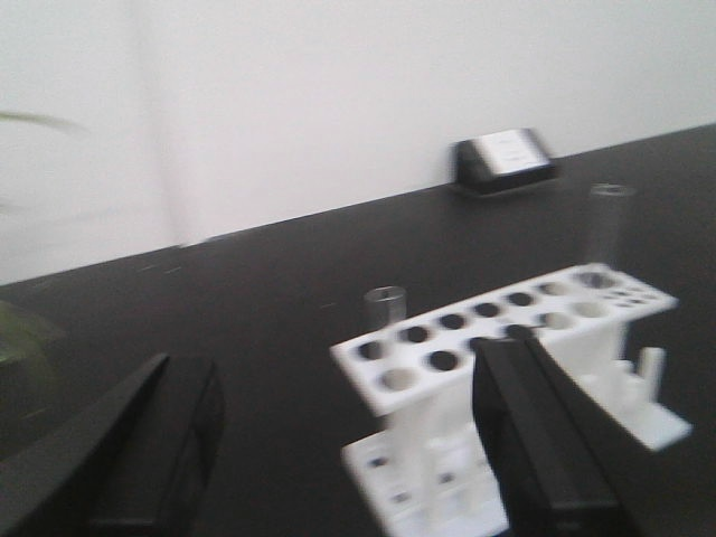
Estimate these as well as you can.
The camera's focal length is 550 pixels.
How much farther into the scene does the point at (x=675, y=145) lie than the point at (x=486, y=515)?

approx. 26.7 inches

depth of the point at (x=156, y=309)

approx. 24.7 inches

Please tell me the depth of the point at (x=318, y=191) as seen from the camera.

approx. 33.9 inches

